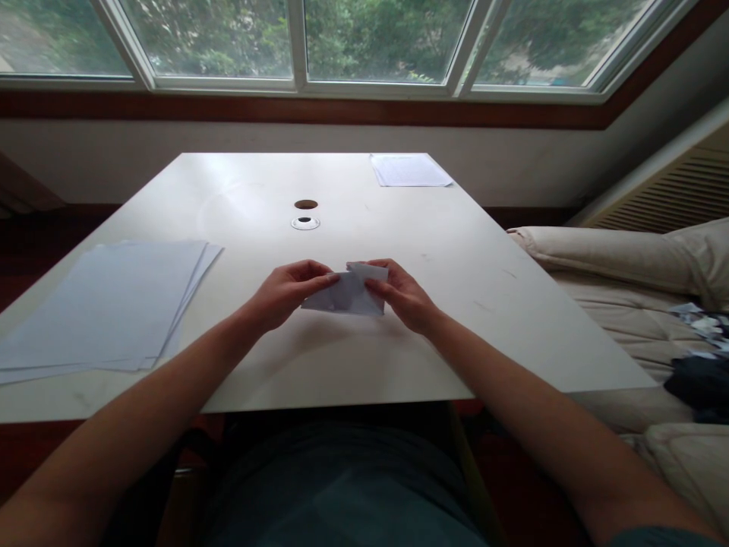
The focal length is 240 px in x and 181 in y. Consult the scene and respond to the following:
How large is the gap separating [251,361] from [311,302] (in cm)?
12.6

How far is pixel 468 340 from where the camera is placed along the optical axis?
28.6cm

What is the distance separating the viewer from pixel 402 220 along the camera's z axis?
57.9cm

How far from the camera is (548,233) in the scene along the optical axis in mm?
1022

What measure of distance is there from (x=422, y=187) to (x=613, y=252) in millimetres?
834

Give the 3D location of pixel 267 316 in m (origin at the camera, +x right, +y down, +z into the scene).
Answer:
(-0.116, 0.068, 0.269)

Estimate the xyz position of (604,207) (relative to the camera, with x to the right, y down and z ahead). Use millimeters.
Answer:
(1434, -525, 1628)

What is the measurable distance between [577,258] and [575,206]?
1.470m

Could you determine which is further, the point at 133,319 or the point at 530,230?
the point at 530,230

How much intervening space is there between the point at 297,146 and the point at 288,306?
5.006 feet

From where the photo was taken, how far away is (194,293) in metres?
0.364

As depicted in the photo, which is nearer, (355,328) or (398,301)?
(398,301)

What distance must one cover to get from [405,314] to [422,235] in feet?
1.061

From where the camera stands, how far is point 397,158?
0.867m

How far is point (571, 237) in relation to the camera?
1.011m

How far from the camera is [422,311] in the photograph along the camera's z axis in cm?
27.8

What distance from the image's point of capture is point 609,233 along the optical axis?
1021 millimetres

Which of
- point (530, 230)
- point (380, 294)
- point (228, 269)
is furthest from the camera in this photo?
point (530, 230)

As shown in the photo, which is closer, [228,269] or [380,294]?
[380,294]

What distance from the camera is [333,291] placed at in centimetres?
32.1

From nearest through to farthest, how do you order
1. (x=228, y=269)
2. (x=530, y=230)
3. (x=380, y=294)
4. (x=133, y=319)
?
(x=380, y=294) < (x=133, y=319) < (x=228, y=269) < (x=530, y=230)

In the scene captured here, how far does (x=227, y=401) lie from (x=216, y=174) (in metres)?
0.808

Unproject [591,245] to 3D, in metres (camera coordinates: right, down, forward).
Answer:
(0.842, -0.139, 1.007)
